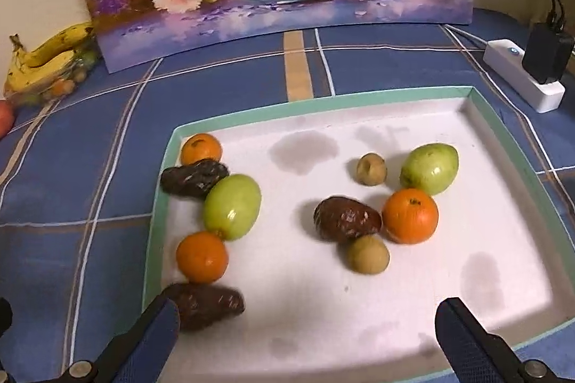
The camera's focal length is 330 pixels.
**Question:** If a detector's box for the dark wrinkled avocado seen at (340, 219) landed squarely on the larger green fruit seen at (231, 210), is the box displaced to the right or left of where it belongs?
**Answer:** left

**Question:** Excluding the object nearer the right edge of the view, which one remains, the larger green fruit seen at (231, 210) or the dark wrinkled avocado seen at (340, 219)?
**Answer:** the larger green fruit

